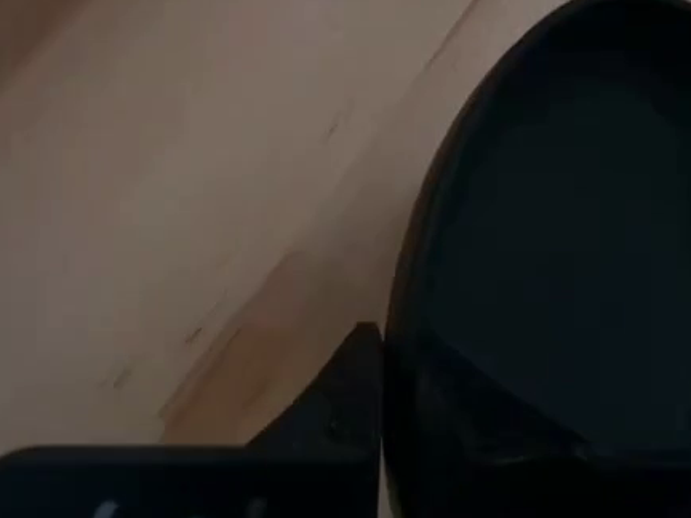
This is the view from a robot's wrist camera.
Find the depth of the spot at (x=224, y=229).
roughly 177 millimeters

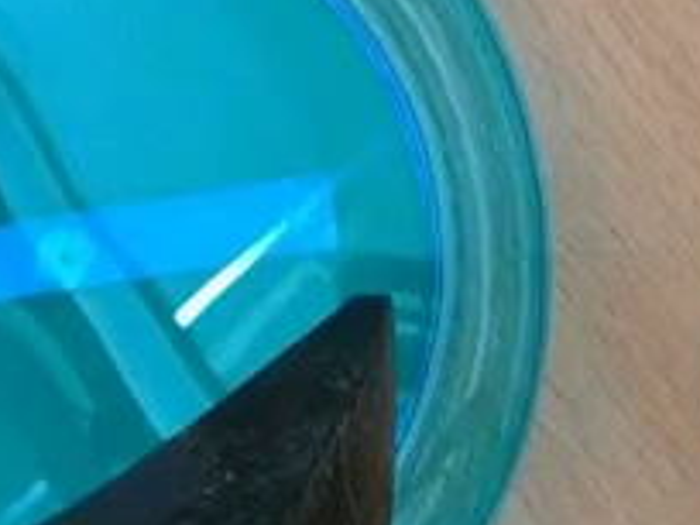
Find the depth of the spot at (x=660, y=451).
roughly 164 millimeters

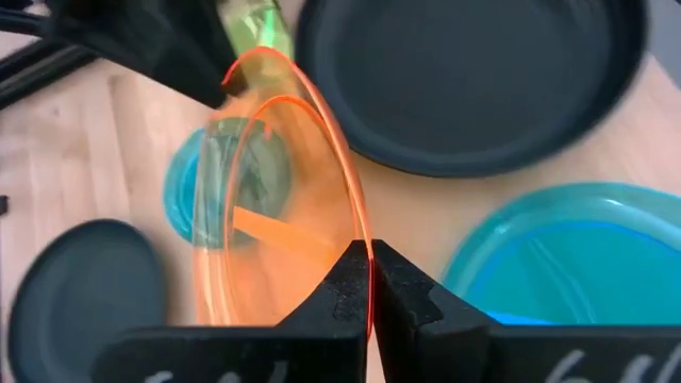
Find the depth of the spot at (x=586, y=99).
roughly 178 millimeters

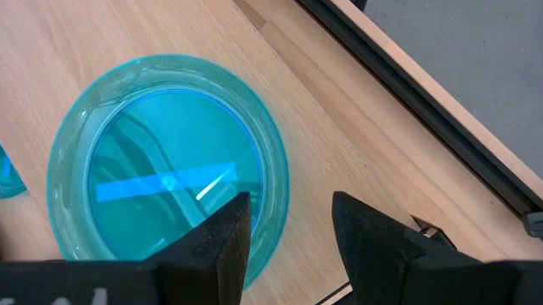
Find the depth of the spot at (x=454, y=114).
roughly 282 millimeters

